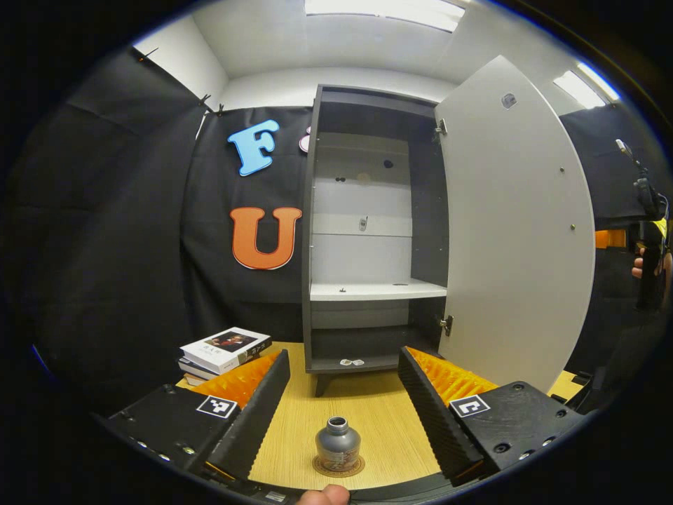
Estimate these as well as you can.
(1) how far is it the cabinet at (374,231) to the point at (527,315)
Use centimeters.
Solution: 55.8 cm
(2) how far is it the point at (252,251) to the point at (284,193)
Use centimeters.
Solution: 30.9 cm
(3) how far is it the point at (198,250) to the point at (338,261)
Use centimeters.
Solution: 60.7 cm
(4) how far is it the point at (184,211) to the point at (209,274)
Use centimeters.
Solution: 34.1 cm
(5) From the camera, how far is the point at (527,315)? Use centimeters.
Solution: 26.0 cm
(6) Say which is more distant from the camera: the cabinet at (374,231) or the point at (284,193).
Solution: the point at (284,193)
(7) Tell me how far into the scene the point at (209,274) sits, measured from the camera. Use centimeters.
Solution: 84.4 cm
(8) Where along the depth axis is the point at (252,251), counting from the camera? Use centimeters.
Solution: 87.3 cm
